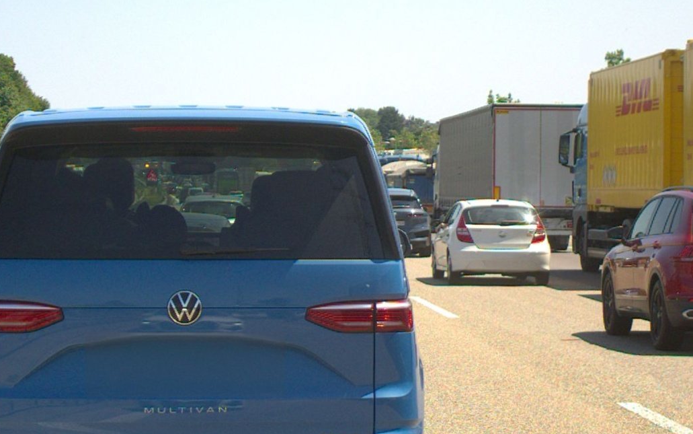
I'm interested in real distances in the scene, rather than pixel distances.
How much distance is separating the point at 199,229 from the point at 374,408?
1045mm

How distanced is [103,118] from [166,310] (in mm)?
861

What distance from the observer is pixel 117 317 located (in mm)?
8687

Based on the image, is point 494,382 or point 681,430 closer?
point 681,430

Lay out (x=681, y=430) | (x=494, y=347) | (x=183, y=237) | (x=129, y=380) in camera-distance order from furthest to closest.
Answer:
(x=494, y=347) → (x=681, y=430) → (x=183, y=237) → (x=129, y=380)

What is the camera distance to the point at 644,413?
16432mm

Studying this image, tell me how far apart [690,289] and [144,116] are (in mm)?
13964

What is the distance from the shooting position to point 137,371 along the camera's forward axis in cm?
875

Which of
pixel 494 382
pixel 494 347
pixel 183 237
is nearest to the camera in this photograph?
pixel 183 237

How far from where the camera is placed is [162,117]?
9415 millimetres

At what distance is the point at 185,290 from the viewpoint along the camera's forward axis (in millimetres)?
8730

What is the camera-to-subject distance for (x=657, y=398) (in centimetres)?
1755

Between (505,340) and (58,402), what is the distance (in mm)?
16014

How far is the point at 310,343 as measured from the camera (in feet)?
28.7

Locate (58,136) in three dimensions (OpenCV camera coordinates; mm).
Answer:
(-1103, -307, 8786)

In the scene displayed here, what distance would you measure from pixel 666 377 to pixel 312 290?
443 inches

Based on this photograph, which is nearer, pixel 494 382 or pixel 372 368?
pixel 372 368

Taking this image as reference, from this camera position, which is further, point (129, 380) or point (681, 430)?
point (681, 430)

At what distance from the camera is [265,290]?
8.76 m

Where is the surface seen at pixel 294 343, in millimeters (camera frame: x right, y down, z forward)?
(-198, 475, 8730)

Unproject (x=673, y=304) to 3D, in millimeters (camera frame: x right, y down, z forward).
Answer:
(3279, 870, 23245)

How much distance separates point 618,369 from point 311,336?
1188 centimetres

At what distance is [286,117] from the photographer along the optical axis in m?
9.29
